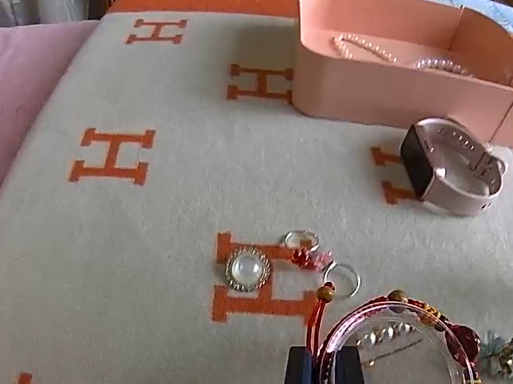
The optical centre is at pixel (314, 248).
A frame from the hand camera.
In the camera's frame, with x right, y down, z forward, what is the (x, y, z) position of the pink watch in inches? [3.4, -2.1, 9.8]
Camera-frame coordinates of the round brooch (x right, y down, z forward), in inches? [-1.2, 0.3, 7.3]
